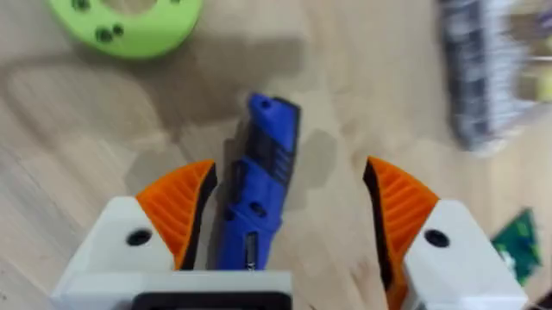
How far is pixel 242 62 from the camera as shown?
0.810ft

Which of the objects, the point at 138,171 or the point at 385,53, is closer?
the point at 138,171

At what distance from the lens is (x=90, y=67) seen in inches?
8.28

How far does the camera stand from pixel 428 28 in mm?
300

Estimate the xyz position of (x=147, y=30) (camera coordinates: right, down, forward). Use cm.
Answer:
(-8.2, -7.5, 19.7)

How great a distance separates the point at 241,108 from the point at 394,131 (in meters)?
0.17

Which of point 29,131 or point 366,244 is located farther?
point 366,244

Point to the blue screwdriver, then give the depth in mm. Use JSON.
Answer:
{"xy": [258, 194], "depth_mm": 251}

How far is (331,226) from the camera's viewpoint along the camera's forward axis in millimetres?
351

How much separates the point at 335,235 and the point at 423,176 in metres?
0.13

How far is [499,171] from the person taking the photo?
44.1cm

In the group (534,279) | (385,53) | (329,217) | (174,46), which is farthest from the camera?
(534,279)

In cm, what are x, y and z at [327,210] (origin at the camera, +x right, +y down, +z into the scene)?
(5.1, 6.5, 34.0)

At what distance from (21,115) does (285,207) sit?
0.22 metres

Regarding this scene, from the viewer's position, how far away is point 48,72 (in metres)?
0.20

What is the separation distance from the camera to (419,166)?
371 mm

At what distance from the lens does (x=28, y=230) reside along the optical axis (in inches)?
9.18

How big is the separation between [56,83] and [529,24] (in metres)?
0.37
